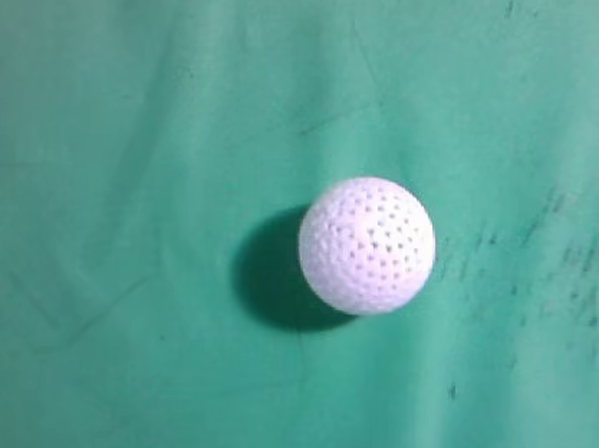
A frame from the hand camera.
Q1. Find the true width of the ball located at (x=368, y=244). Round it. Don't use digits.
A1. four centimetres

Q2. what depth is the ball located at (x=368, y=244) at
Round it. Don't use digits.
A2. nineteen centimetres

